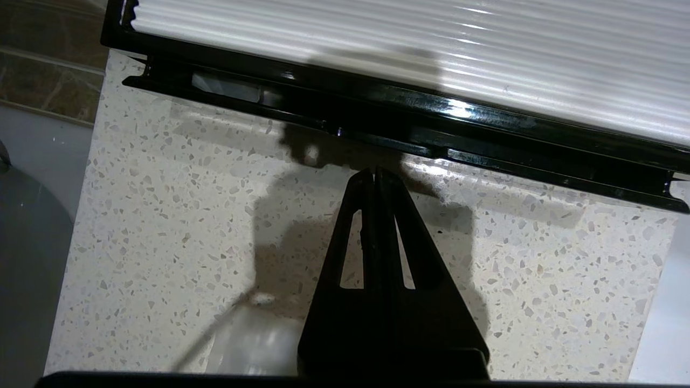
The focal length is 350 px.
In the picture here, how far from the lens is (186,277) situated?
19.7 centimetres

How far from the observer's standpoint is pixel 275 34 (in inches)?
4.83

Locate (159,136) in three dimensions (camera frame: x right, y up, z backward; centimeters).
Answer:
(-10.5, 3.4, -19.6)

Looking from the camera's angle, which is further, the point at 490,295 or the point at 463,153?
the point at 490,295

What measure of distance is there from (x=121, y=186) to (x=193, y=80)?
0.099m

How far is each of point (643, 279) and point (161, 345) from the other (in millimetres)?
258

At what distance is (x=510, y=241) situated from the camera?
7.00 inches

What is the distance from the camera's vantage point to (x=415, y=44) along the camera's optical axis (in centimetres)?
11.9

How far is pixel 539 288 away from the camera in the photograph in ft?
0.581

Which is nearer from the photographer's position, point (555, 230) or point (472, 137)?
point (472, 137)

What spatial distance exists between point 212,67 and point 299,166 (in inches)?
2.86

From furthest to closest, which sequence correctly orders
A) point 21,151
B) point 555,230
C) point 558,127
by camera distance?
point 21,151 > point 555,230 > point 558,127

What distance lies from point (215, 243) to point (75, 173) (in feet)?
1.243

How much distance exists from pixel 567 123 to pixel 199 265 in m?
0.186

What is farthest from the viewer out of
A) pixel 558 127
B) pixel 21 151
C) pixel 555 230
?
pixel 21 151

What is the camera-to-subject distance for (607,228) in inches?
6.80

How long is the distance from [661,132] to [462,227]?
88 millimetres

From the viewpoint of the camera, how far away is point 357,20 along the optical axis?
12.0cm

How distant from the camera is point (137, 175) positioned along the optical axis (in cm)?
19.8

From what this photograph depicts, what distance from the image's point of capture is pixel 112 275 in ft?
0.662

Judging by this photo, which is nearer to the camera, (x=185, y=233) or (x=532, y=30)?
(x=532, y=30)

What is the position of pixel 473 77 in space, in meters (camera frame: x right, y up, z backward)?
(0.042, 0.040, -0.117)

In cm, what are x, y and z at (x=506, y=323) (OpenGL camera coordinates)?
(8.2, -6.5, -17.9)
